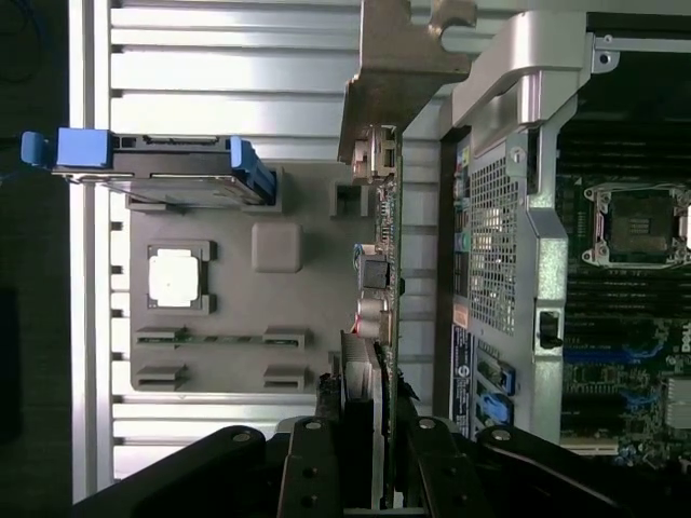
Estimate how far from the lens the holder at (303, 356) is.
15.2 inches

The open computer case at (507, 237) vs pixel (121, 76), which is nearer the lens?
The open computer case at (507, 237)

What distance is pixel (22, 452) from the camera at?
50.2 inches

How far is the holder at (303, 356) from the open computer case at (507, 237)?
8.3 inches

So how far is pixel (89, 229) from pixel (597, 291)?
18.2 inches

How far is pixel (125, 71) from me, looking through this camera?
15.1 inches

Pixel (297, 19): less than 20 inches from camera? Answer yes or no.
Yes

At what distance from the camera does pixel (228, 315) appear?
15.1 inches

